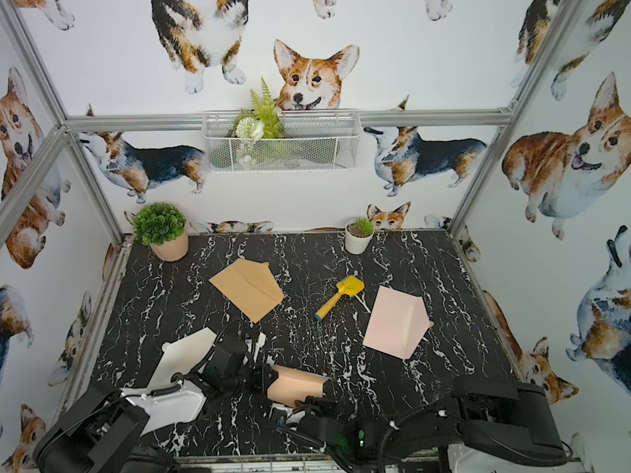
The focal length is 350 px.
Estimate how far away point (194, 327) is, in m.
1.007
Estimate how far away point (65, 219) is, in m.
0.942
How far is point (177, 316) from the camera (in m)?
1.036
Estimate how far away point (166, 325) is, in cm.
101.6
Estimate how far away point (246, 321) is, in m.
1.018
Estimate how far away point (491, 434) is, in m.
0.440
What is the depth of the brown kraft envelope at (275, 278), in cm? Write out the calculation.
Physical span ≈ 12.3 cm
Opposite edges: (266, 261), (284, 295)
Span in pixels = √((284 − 266)² + (295 − 261)²) = 38 px
Distance from the camera = focal length × physical span / span in pixels = 350 × 12.3 / 38 = 113.3 cm
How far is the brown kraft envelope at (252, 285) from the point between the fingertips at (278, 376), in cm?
31.1
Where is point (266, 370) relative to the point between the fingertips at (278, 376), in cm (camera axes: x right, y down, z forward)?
-2.7, -4.2, -9.0
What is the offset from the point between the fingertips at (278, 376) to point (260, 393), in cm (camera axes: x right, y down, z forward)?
-4.0, 0.6, -10.3
